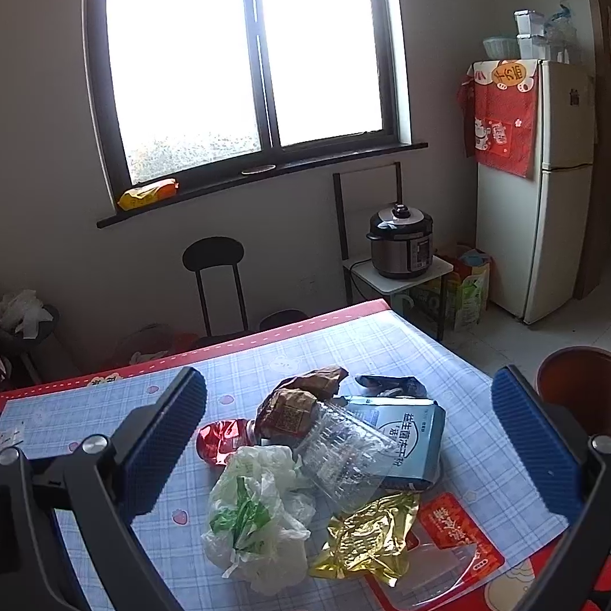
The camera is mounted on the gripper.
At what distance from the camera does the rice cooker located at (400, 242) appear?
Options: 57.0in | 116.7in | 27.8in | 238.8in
57.0in

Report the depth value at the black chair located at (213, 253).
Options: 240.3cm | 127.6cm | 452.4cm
127.6cm

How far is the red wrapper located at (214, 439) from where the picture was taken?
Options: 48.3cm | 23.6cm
48.3cm

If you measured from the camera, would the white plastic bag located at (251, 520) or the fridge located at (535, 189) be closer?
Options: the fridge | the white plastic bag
the white plastic bag

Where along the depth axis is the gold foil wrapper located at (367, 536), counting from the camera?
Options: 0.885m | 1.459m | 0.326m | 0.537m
0.326m

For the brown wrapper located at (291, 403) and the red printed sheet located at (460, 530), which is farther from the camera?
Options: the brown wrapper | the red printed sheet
the brown wrapper

